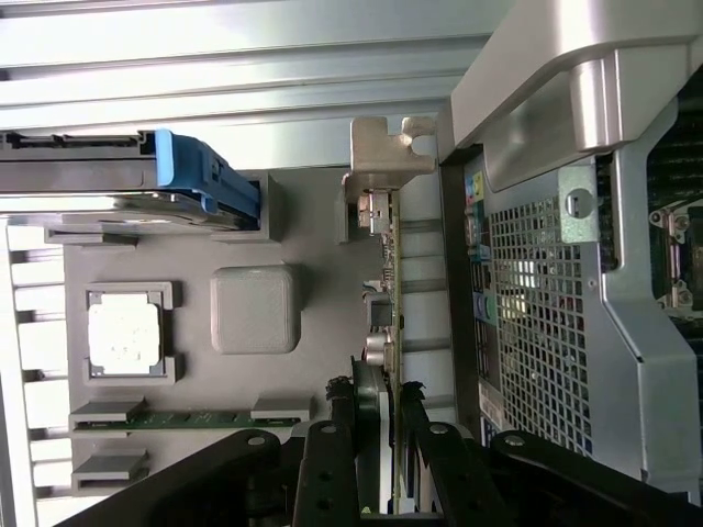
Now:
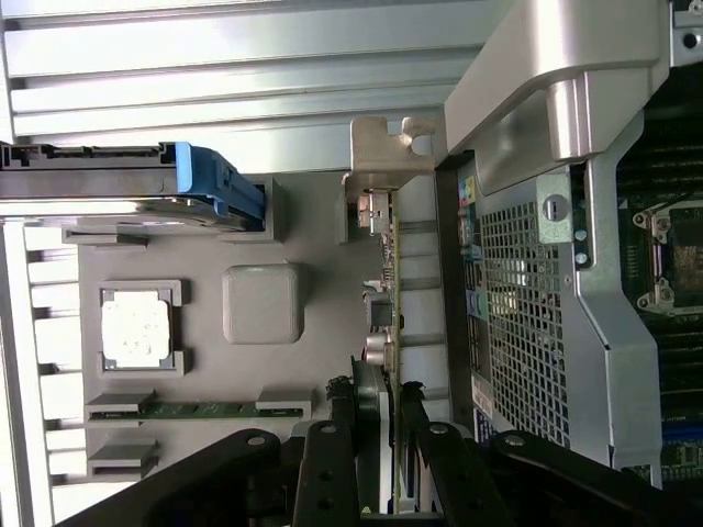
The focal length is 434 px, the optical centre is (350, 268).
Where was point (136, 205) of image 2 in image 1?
[115, 201]
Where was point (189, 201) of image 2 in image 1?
[173, 196]
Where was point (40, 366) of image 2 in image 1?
[24, 372]
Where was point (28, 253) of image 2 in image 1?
[11, 253]
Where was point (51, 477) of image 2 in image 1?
[35, 489]
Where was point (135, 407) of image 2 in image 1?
[123, 417]
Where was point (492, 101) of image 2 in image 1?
[506, 87]
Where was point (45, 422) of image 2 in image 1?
[30, 431]
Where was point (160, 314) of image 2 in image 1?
[150, 318]
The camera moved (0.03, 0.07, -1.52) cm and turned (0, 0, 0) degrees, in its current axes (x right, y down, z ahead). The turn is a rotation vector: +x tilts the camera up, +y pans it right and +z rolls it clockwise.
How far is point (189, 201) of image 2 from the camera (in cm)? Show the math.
Match in image 1: (173, 196)
Lens distortion: small
Corrected for the turn = (173, 196) rotated by (0, 0, 0) degrees = (173, 196)
Parallax in x = 173 − 189 = -16 px
Pixels from centre = 173 − 350 = -177 px
Depth = (focal length × move right − pixels from centre × move ahead) ÷ parallax = (434 × 0.03 − (-177) × (-1.52)) ÷ (-16) = (13.02 − 269.04) ÷ (-16) = -256.02 ÷ (-16) = 16.0 cm
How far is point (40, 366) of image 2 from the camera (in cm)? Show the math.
Match in image 1: (24, 372)
Lens distortion: small
Corrected for the turn = (24, 372) rotated by (0, 0, 0) degrees = (24, 372)
Parallax in x = 24 − 40 = -16 px
Pixels from centre = 24 − 350 = -326 px
Depth = (focal length × move right − pixels from centre × move ahead) ÷ parallax = (434 × 0.03 − (-326) × (-1.52)) ÷ (-16) = (13.02 − 495.52) ÷ (-16) = -482.5 ÷ (-16) = 30.2 cm
